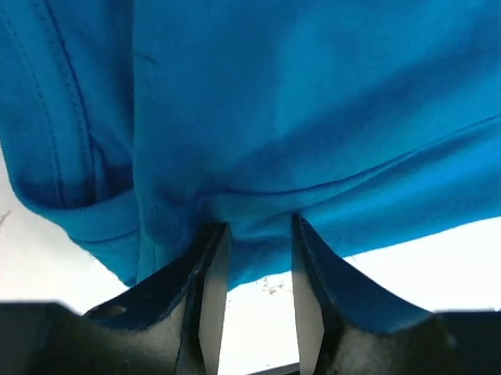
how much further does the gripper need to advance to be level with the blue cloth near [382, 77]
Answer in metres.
0.019
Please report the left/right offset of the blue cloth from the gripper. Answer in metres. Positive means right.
+0.036
